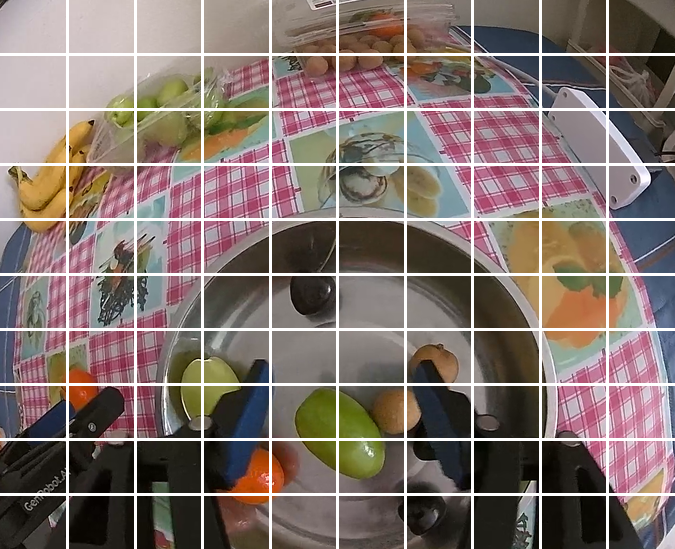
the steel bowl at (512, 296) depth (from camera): 135 millimeters
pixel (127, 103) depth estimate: 259 millimeters
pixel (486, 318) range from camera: 152 millimeters
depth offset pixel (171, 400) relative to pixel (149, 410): -29 millimeters
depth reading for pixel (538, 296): 162 millimeters
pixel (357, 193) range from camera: 210 millimeters
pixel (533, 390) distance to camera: 123 millimeters
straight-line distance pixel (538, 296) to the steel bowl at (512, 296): 49 millimeters
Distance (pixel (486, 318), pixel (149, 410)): 250 millimeters
